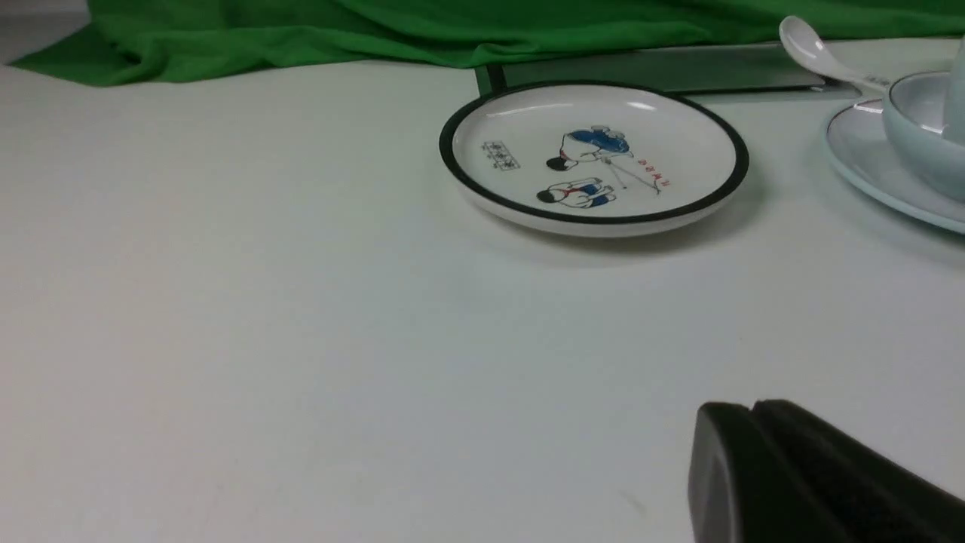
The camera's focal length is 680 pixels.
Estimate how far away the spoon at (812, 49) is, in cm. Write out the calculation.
Actual span: about 8.6 cm
Edges: (778, 26), (867, 88)
Span in the image = sqrt((867 - 778)^2 + (88 - 26)^2) = 108 px
Distance from the camera = focal length * actual span / span in the image = 680 * 8.6 / 108 = 54.1 cm
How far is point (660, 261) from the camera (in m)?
0.364
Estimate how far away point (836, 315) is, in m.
0.331
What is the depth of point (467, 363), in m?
0.303
